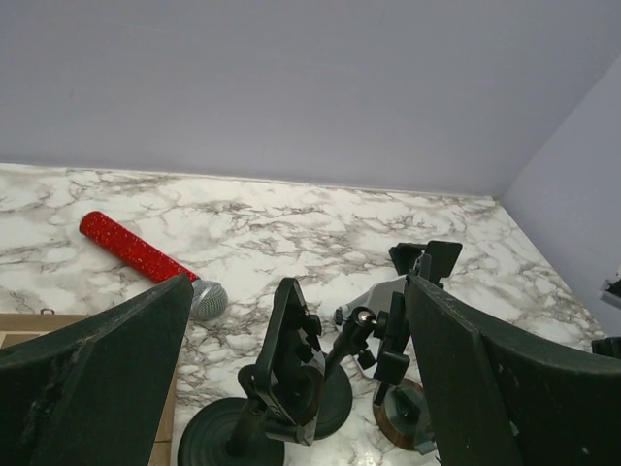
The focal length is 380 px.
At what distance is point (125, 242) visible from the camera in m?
0.52

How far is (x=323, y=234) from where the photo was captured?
69.6 cm

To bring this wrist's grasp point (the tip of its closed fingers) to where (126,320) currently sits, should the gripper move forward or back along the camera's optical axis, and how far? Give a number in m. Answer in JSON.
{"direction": "back", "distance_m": 0.051}

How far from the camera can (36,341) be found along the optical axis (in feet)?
0.28

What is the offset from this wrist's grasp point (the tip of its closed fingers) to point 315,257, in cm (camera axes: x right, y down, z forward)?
(1.1, 1.5, 50.1)

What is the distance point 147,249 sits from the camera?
0.52 meters

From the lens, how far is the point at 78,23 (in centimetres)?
49.5

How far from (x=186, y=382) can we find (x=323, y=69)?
0.52 m

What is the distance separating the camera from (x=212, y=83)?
23.56 inches

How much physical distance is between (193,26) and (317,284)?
421mm

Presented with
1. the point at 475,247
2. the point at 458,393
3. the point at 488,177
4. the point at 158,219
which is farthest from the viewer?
the point at 488,177

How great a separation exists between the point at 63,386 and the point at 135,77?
59.7 centimetres

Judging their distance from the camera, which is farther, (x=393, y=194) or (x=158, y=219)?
(x=393, y=194)

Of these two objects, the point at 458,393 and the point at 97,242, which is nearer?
the point at 458,393

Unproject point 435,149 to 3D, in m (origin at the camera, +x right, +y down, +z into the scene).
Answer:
(0.268, -0.192, 0.830)

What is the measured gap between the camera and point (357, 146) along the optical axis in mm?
764

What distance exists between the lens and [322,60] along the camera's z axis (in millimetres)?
619

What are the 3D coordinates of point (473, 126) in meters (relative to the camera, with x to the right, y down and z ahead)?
(0.345, -0.238, 0.810)

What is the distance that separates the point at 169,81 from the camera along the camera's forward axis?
0.58 m

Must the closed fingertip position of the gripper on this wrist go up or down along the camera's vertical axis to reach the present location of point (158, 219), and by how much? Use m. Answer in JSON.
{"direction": "up", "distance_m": 0.047}

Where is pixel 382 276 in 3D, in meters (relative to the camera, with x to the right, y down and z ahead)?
(0.123, 0.068, 0.669)

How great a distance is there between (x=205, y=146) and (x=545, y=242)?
806mm

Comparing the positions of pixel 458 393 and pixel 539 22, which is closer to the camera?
pixel 458 393

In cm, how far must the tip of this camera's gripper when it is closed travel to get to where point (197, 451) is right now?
32.9

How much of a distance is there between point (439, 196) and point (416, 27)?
410 mm

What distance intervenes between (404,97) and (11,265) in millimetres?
672

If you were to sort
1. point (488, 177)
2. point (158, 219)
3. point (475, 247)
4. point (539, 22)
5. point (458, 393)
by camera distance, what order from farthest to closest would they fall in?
point (488, 177) > point (475, 247) > point (539, 22) > point (158, 219) > point (458, 393)
